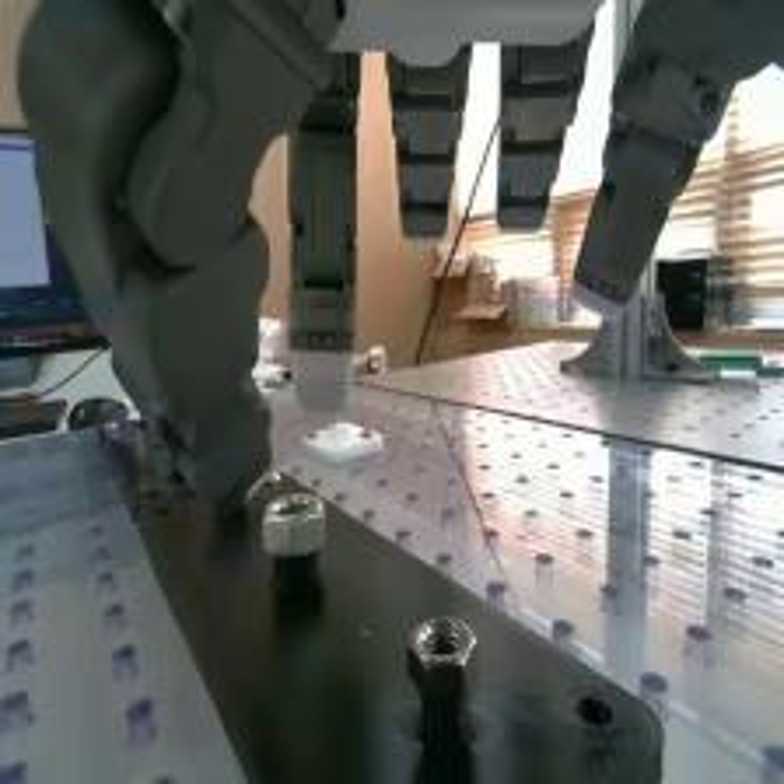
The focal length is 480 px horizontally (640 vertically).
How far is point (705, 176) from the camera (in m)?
2.22
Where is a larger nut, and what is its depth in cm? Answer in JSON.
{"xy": [442, 652], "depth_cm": 9.7}
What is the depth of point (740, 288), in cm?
211.3
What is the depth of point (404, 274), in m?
3.23
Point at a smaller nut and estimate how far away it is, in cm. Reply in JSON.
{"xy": [295, 526], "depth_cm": 14.0}
